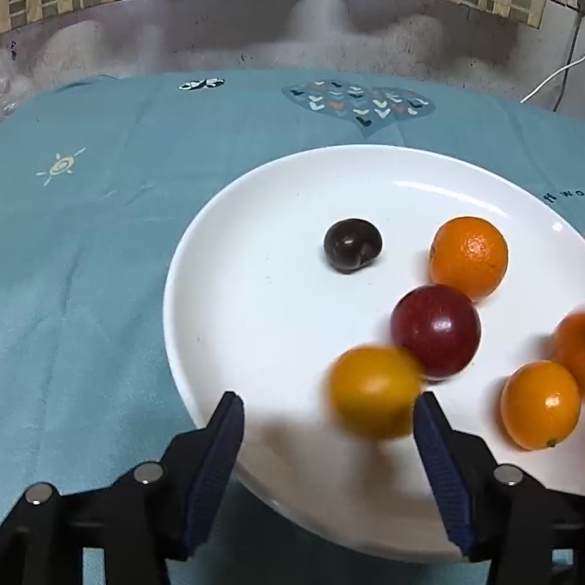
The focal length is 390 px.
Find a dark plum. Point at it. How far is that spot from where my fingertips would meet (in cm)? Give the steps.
Where the fingertips would meet: pixel (325, 401), depth ≈ 13.1 cm
Dark plum: pixel (352, 245), depth ≈ 20.6 cm
Ahead = object depth - fingertip depth = 20.6 - 13.1 = 7.5 cm
Right of the fingertips ≈ 1.4 cm
Down from the fingertips ≈ -6.4 cm
Distance = √(ahead² + right² + down²) = √(7.5² + 1.4² + (-6.4)²) = 10.0 cm
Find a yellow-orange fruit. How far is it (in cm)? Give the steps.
Location: (375, 392)
Edges: (358, 436), (387, 347)
Apparent span = √((387 - 358)² + (436 - 347)²) = 94 px
True span ≈ 3.6 cm
Distance = focal length × true span / apparent span = 390 × 3.6 / 94 = 14.9 cm
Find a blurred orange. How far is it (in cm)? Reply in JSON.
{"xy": [584, 354], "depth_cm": 14.8}
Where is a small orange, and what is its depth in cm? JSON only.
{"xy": [540, 404], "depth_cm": 13.8}
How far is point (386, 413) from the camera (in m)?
0.136
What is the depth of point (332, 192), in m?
0.249
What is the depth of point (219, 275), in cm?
19.3
